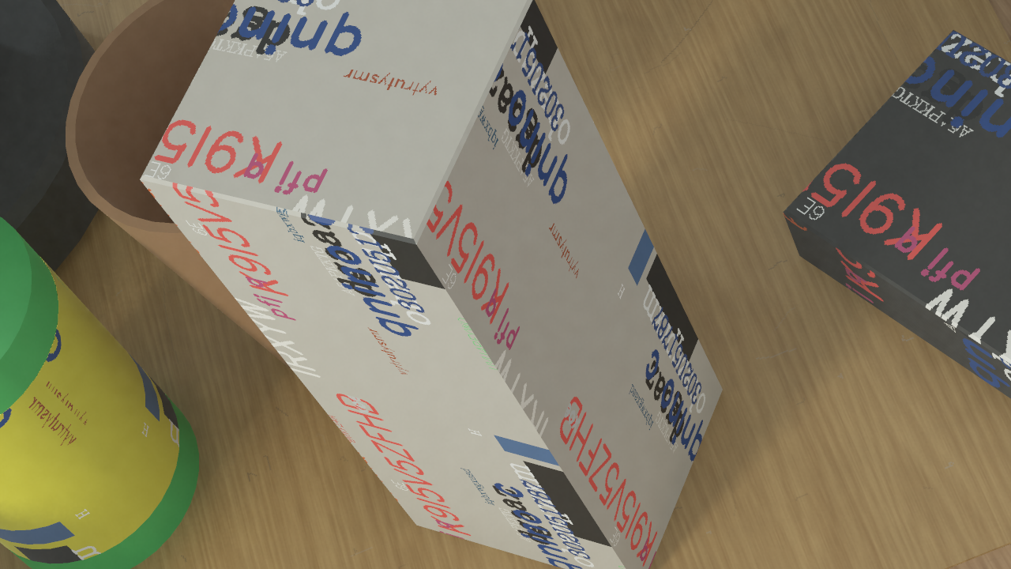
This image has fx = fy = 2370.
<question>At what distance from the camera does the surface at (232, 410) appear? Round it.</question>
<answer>Looking through the camera, the surface at (232, 410) is about 0.73 meters away.</answer>
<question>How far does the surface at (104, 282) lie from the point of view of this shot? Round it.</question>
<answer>The surface at (104, 282) appears at a camera distance of 0.77 meters.</answer>
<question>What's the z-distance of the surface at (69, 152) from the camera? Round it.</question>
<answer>Relative to the camera, the surface at (69, 152) sits at a depth of 0.65 meters.</answer>
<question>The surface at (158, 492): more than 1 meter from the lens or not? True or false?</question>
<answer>False.</answer>
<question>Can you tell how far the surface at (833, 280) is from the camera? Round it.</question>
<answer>The distance from the camera to the surface at (833, 280) comes out to 0.69 meters.</answer>
